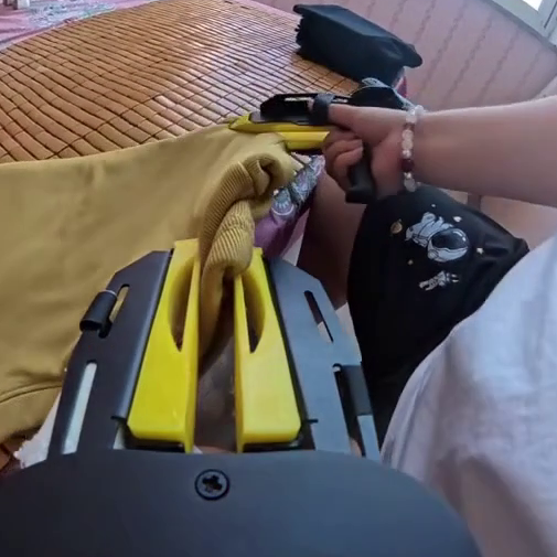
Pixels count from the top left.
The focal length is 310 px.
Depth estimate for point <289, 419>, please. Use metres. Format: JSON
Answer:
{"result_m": 0.068}
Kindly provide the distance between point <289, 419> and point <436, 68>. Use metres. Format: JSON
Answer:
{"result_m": 1.703}
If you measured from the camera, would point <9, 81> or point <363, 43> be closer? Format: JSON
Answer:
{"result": "point <9, 81>"}
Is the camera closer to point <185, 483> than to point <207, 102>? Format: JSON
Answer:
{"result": true}
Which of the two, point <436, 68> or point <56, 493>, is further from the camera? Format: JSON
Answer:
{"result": "point <436, 68>"}
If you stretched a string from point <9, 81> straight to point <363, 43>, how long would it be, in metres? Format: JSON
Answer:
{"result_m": 0.794}
